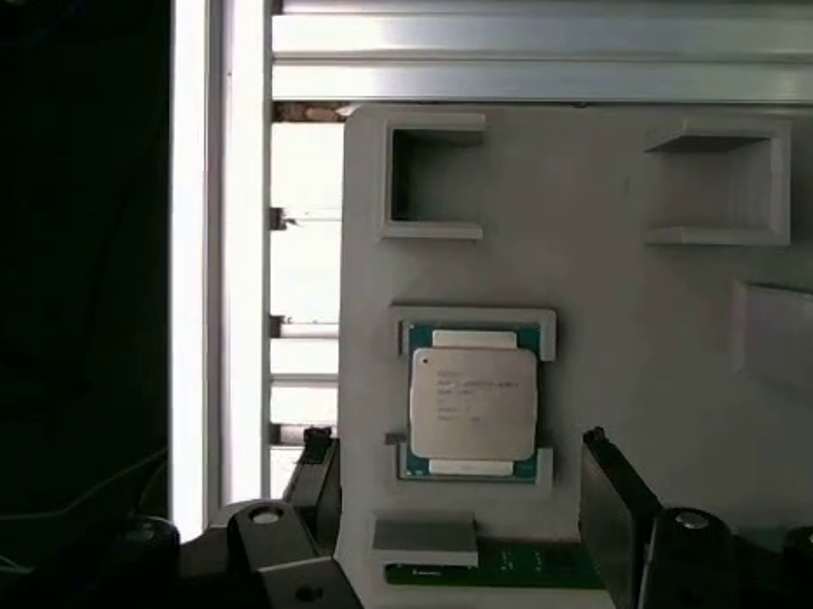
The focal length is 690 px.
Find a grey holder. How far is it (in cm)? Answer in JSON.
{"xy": [721, 168], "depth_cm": 24.3}
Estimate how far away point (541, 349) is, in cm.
23.4
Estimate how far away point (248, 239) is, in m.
0.255
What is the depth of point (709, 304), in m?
0.245
